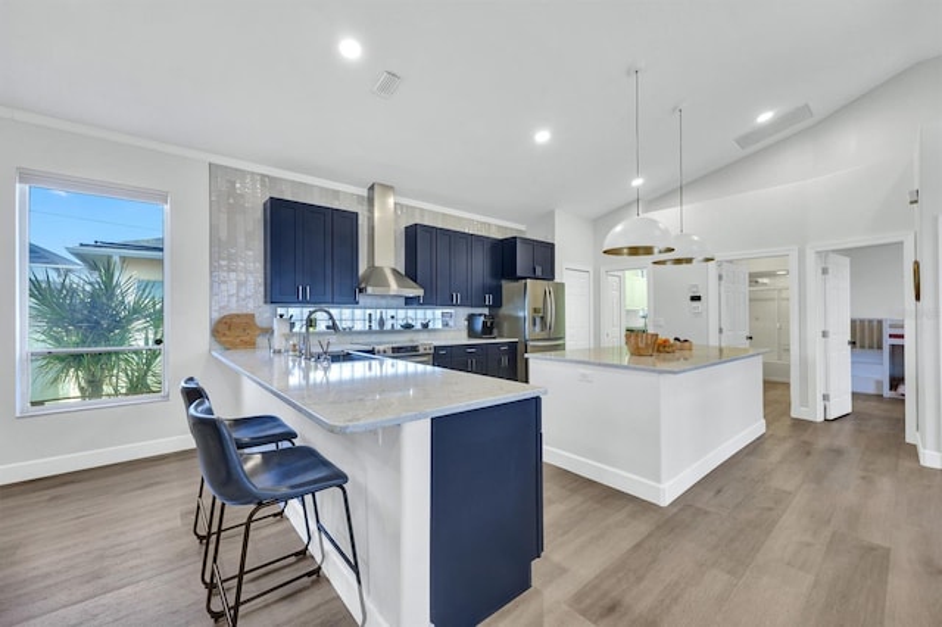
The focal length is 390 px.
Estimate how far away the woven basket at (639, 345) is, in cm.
327.7
